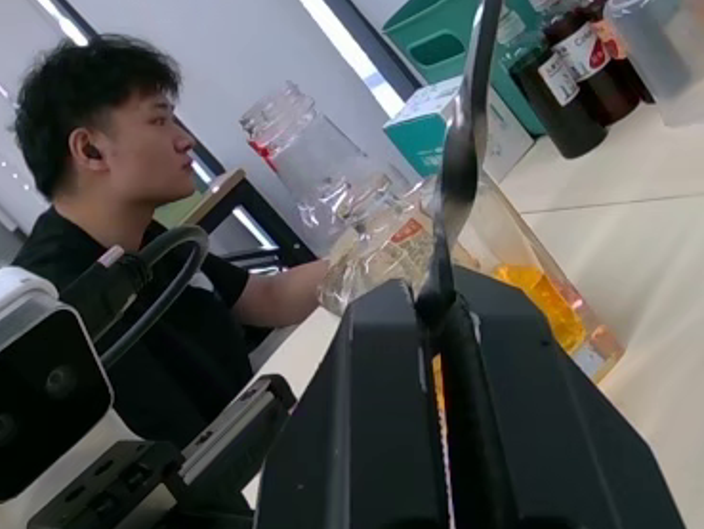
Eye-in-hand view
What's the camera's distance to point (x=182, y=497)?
About 20.3 cm
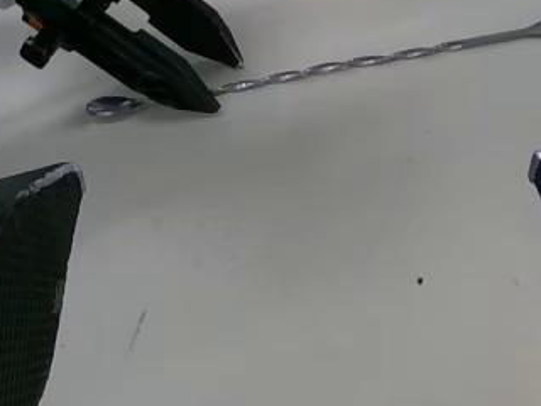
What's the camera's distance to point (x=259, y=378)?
About 22.8 cm
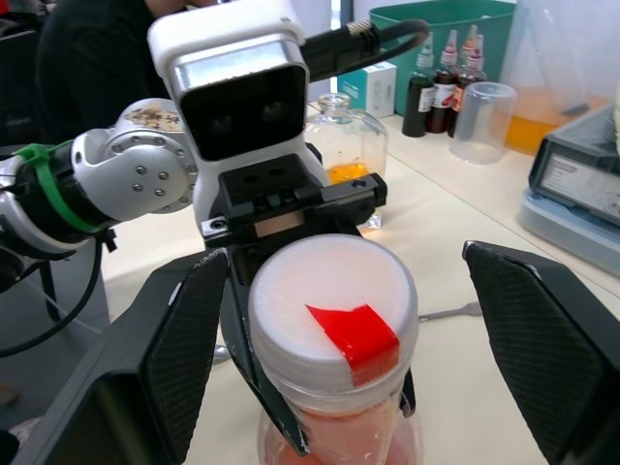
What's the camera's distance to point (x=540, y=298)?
About 7.0 cm
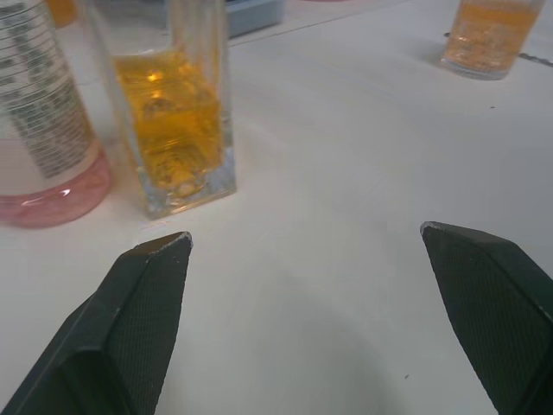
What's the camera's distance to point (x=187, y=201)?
About 18.7 cm
